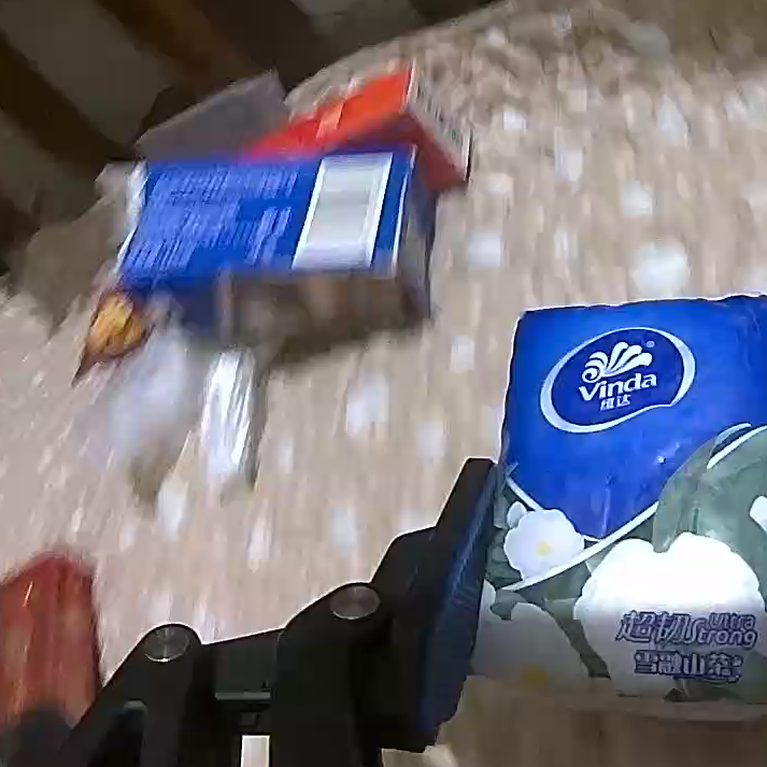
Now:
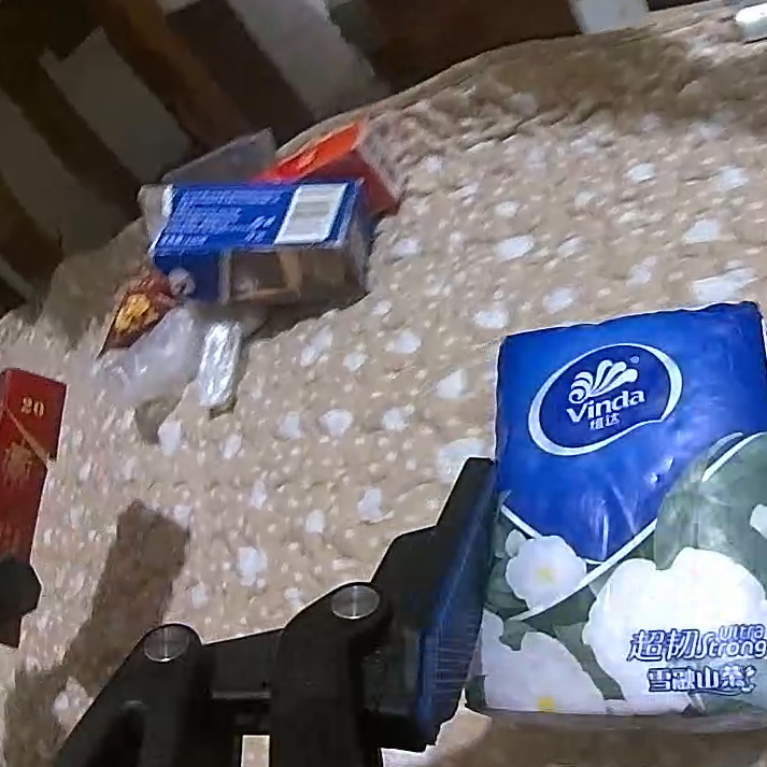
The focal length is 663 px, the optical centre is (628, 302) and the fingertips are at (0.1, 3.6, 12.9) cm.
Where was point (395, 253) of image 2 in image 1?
[469, 256]
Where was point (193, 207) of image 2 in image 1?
[171, 200]
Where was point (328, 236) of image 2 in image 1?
[374, 251]
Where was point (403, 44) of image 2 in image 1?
out of view
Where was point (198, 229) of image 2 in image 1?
[180, 237]
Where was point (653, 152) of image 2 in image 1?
out of view
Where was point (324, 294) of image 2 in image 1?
[370, 323]
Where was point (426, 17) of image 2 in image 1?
out of view
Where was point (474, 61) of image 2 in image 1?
out of view
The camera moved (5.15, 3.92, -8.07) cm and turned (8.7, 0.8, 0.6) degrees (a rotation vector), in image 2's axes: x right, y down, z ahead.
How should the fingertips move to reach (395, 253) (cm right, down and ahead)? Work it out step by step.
In image 1: (469, 256)
Lens distortion: small
Without the rotation = (469, 256) rotated by (-8.7, -0.8, -0.6) degrees = (459, 359)
Disparity in y = 359 - 253 = 106 px
Pixels from centre = 359 - 302 = 57 px
Depth = (focal length * move down - pixels from centre * move ahead) / disparity = (663 * 3.92 - 57 * (-8.07)) / 106 = (2598.96 - (-459.99)) / 106 = 3058.95 / 106 = 28.9 cm
Right of the camera ~ -10.6 cm
Down from the camera ~ -2.2 cm
From the fingertips = (right, down, depth) - fingertips = (-10.6, -2.2, 28.9) - (0.1, 3.6, 12.9) = (-10.7, -5.8, 16.0) cm
Would the fingertips close on that exact spot? no
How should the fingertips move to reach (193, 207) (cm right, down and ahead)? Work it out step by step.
In image 1: (171, 200)
Lens distortion: large, but it has little effect on this depth
Without the rotation = (171, 200) rotated by (-8.7, -0.8, -0.6) degrees = (162, 306)
Disparity in y = 306 - 207 = 99 px
Pixels from centre = 306 - 302 = 4 px
Depth = (focal length * move down - pixels from centre * move ahead) / disparity = (663 * 3.92 - 4 * (-8.07)) / 99 = (2598.96 - (-32.28)) / 99 = 2631.24 / 99 = 26.6 cm
Right of the camera ~ -20.9 cm
Down from the camera ~ -4.6 cm
From the fingertips = (right, down, depth) - fingertips = (-20.9, -4.6, 26.6) - (0.1, 3.6, 12.9) = (-21.0, -8.2, 13.7) cm
Would the fingertips close on that exact spot? no
